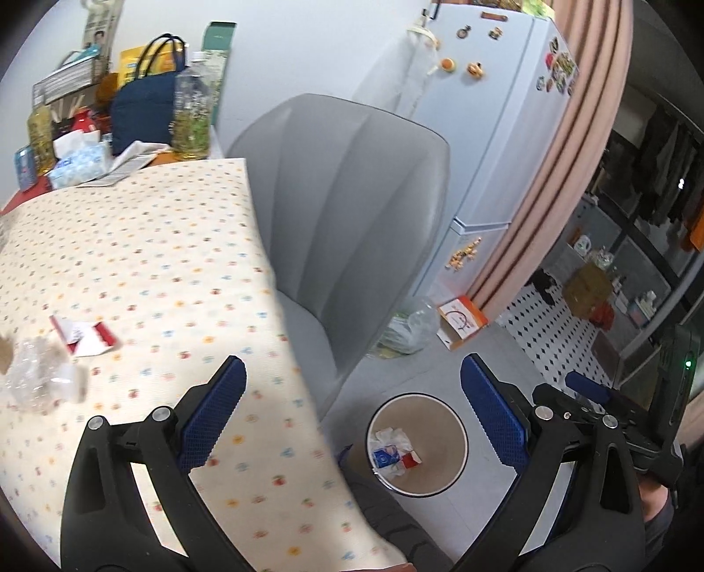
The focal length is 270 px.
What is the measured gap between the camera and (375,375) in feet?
3.41

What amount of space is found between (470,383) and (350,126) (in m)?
0.53

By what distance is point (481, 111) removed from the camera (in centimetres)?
68.7

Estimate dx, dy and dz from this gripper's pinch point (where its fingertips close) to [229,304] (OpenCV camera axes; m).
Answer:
(-0.112, -0.014, 0.100)

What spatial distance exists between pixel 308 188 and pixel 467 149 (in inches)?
23.71

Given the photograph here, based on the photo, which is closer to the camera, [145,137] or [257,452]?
[257,452]

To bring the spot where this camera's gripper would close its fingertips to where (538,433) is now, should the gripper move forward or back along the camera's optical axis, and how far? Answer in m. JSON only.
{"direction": "back", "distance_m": 0.075}

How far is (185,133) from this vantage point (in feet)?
1.31

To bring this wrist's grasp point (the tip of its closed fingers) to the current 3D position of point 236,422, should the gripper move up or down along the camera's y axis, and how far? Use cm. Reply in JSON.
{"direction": "down", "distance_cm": 6.4}

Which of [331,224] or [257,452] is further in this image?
[331,224]

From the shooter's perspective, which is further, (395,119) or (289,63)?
(289,63)

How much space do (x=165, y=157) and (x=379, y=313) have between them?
21.36 inches

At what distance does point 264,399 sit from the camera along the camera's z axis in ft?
0.58

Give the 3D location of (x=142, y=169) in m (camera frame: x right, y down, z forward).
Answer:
(-0.384, -0.206, 0.353)

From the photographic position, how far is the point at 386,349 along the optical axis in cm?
108.4

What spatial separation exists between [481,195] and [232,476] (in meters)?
0.94

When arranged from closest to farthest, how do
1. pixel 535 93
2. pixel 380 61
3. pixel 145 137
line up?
1. pixel 145 137
2. pixel 535 93
3. pixel 380 61

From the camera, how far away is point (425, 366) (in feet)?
3.71

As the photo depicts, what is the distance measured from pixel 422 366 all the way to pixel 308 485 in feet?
3.49

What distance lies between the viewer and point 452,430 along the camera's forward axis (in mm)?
540

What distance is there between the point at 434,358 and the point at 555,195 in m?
0.93

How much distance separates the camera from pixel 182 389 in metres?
0.16

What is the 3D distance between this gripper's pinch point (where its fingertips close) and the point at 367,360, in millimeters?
1001

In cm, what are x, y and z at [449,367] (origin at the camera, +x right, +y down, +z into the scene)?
(45.5, 39.8, 115.4)

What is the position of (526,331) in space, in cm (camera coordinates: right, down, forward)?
(114.5, 32.3, 148.7)

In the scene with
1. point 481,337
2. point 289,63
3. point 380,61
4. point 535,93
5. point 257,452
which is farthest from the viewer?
point 481,337

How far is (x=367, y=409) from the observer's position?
92.3 centimetres
